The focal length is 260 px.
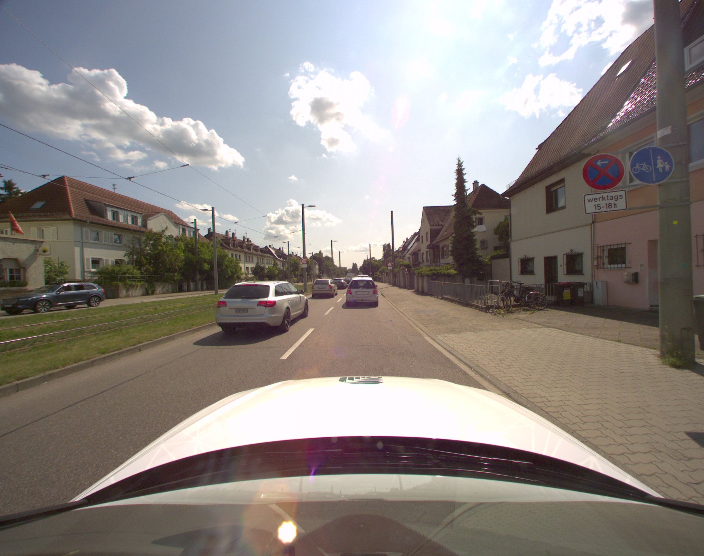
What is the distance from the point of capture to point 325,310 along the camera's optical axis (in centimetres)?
1254

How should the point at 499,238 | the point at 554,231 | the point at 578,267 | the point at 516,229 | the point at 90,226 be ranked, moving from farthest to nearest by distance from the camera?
the point at 90,226 → the point at 499,238 → the point at 516,229 → the point at 554,231 → the point at 578,267

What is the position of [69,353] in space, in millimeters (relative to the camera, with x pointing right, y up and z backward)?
(-5814, -1525, -5320)

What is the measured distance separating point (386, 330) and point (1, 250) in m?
28.1

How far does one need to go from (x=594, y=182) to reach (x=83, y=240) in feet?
134

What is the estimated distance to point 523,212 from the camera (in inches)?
586

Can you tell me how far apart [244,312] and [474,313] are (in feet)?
25.9

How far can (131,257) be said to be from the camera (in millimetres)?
33779

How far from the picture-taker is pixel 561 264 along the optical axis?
12.1 m

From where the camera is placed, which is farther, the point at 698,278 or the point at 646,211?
the point at 646,211

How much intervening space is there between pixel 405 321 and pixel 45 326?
509 inches

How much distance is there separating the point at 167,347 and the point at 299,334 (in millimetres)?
2978

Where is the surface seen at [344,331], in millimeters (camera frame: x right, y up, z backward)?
(-348, -1546, -7502)

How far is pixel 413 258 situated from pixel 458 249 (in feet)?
88.8

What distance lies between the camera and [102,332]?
765 centimetres

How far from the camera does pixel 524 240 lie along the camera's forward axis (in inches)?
585

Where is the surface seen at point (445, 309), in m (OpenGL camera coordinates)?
(3.82, -1.42, -11.37)

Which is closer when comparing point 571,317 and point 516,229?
point 571,317

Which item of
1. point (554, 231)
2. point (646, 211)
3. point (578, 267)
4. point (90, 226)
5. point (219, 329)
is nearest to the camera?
point (219, 329)

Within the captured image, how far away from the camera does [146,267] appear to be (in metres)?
32.1

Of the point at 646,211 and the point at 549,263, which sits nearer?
the point at 646,211

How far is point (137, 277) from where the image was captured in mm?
29520

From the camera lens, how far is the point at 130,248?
31.5 metres
